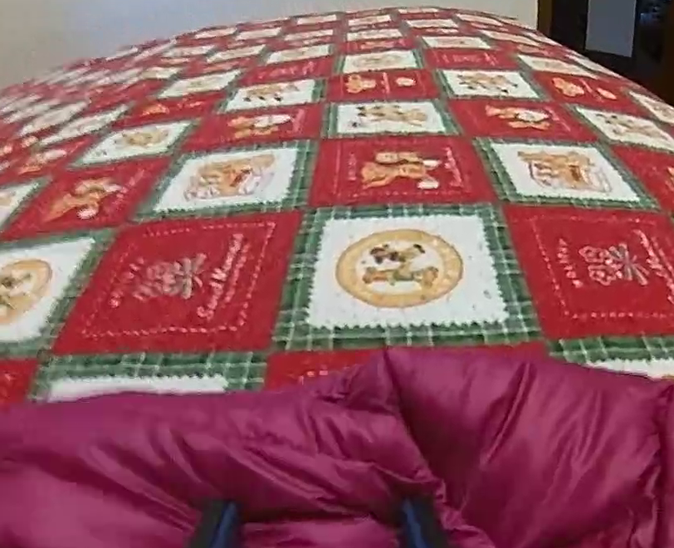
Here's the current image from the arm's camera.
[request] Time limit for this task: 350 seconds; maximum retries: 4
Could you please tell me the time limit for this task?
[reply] 350 seconds
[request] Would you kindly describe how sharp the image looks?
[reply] The image is somewhat soft, with fine details looking smeared.
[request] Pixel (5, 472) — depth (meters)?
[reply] 0.110 metres
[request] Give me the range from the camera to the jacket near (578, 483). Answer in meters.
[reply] 0.096 metres
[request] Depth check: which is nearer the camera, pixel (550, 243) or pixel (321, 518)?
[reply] pixel (321, 518)
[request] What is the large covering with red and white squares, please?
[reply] A patchwork-style quilt or bedspread
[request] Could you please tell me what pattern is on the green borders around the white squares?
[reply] Plaid
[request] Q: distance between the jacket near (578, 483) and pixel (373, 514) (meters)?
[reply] 0.047 metres
